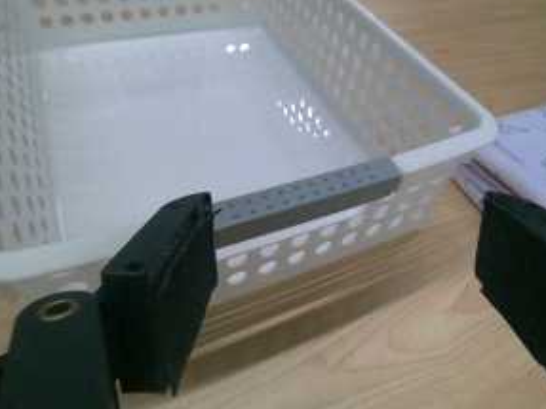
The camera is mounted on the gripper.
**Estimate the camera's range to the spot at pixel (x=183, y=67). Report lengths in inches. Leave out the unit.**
13.4

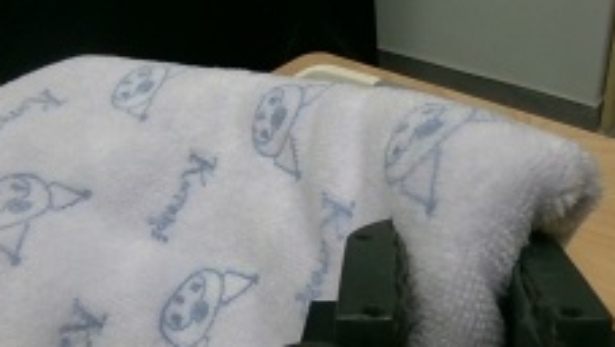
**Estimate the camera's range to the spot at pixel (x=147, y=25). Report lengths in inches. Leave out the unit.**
49.6

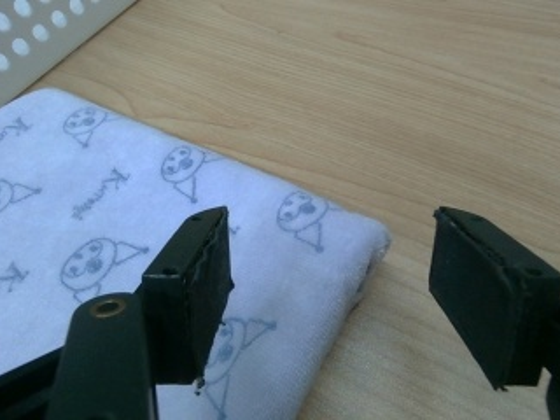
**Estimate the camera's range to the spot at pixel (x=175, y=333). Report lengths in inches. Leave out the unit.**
2.7

